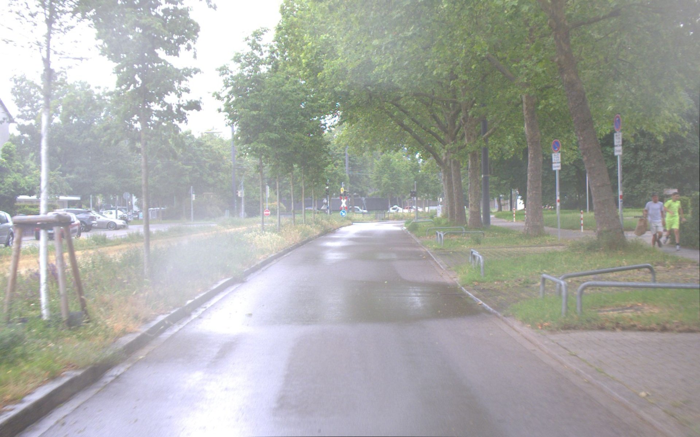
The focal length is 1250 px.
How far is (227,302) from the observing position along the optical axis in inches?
744

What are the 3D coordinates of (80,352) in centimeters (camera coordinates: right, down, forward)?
(-227, 117, 1061)

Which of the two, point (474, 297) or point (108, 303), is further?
point (474, 297)

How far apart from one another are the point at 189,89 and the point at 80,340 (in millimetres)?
9669

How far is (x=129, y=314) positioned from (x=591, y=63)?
69.3 feet

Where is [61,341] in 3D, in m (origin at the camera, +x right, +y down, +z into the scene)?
(-2.76, 1.22, 12.07)

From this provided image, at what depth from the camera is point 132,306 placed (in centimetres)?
1581

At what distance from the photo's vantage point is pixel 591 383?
1071 centimetres

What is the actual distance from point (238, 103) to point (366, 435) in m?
32.9

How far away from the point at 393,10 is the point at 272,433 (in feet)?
69.7

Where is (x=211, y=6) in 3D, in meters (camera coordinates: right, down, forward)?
(-2.15, -3.27, 19.76)

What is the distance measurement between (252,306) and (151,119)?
3877 mm

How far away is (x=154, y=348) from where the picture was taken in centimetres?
1317

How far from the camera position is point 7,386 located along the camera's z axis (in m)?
9.27

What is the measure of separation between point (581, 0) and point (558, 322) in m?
15.5

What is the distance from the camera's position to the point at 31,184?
7519 centimetres

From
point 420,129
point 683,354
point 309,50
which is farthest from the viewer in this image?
point 420,129

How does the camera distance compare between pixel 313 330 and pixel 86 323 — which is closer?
pixel 86 323

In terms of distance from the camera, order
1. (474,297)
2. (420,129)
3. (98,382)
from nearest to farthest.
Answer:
(98,382) → (474,297) → (420,129)

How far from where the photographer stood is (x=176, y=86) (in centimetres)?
1943

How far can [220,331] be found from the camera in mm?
14726

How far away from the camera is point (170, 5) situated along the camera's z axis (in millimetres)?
19734

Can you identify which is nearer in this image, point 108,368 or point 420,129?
point 108,368
